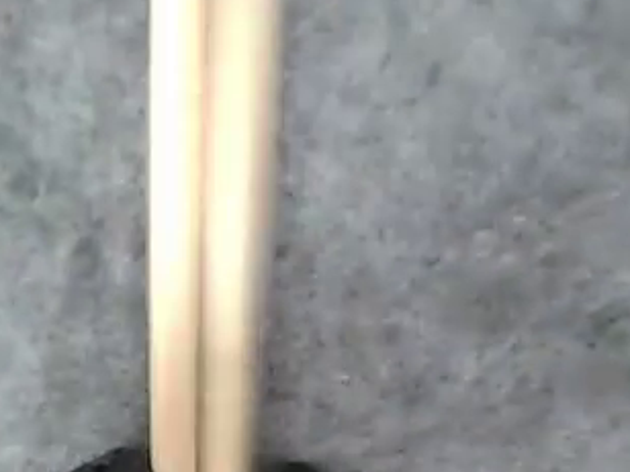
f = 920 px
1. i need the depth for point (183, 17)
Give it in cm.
9.8 cm
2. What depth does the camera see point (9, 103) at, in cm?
10.0 cm
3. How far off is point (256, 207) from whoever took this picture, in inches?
4.2 in
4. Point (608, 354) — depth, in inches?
4.5 in
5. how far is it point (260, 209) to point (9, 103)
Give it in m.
0.030 m
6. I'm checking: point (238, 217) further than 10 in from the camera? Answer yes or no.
no
